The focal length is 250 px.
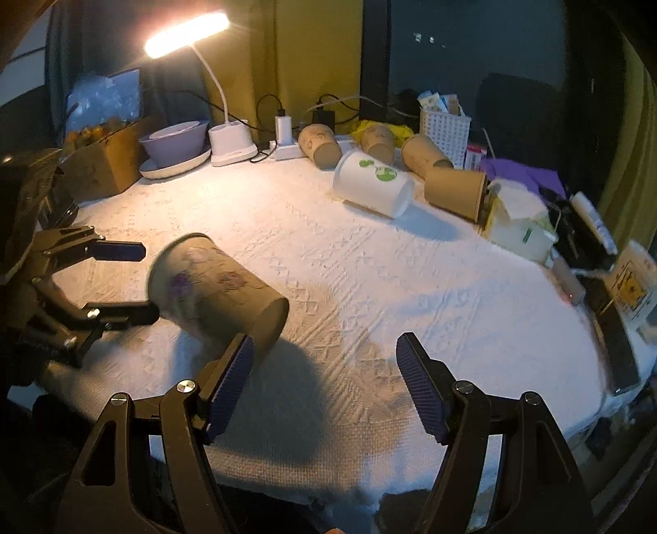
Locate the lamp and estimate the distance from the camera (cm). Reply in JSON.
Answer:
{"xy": [229, 144], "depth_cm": 47.4}

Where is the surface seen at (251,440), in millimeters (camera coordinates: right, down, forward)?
(-44, 103, 122)

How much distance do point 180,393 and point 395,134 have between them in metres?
0.525

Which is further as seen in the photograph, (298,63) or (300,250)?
(298,63)

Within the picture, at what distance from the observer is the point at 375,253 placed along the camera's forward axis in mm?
249

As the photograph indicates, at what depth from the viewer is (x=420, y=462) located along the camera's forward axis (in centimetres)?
10.9

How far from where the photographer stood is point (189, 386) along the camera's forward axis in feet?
0.239

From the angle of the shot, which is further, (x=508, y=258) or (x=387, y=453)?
(x=508, y=258)

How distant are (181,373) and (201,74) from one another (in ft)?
1.868

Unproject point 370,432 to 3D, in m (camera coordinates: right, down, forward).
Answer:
(0.027, 0.098, 0.127)

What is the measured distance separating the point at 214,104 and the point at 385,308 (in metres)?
0.553

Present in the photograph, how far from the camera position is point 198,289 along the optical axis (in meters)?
0.133

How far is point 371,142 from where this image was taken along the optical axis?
401 mm

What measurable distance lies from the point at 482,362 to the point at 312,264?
173 mm

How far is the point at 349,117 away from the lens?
50.9 centimetres

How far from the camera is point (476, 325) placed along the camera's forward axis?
18.0 cm

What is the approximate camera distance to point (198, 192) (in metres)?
0.366

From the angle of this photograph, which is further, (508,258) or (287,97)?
(287,97)
